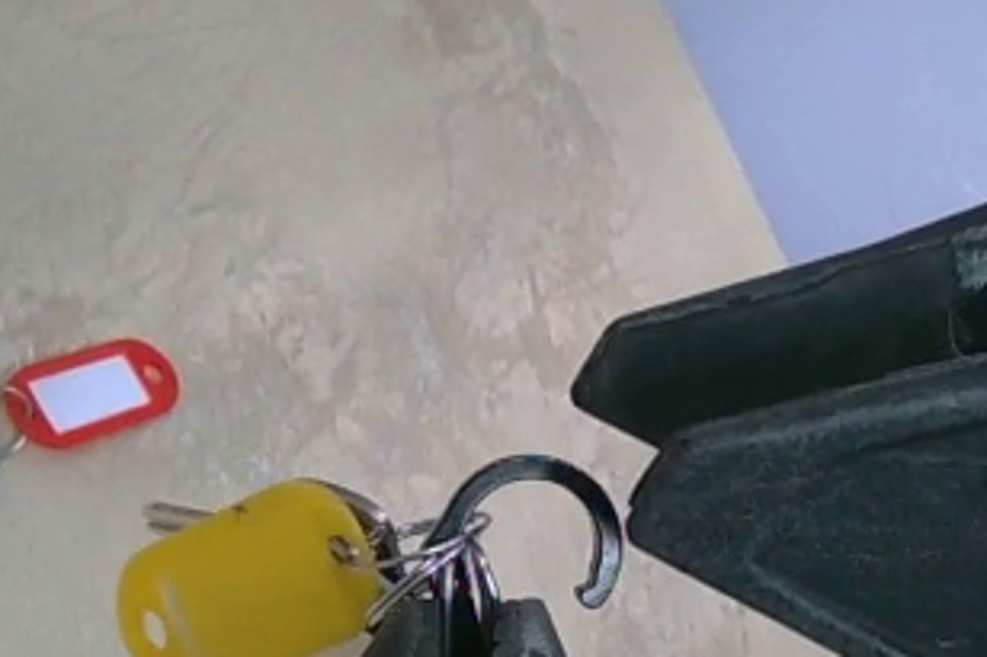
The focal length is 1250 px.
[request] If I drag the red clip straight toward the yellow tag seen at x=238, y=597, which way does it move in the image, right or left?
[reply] right
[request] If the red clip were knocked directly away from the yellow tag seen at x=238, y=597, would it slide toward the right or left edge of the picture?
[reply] left
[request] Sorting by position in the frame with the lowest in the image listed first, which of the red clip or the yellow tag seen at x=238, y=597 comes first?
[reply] the yellow tag
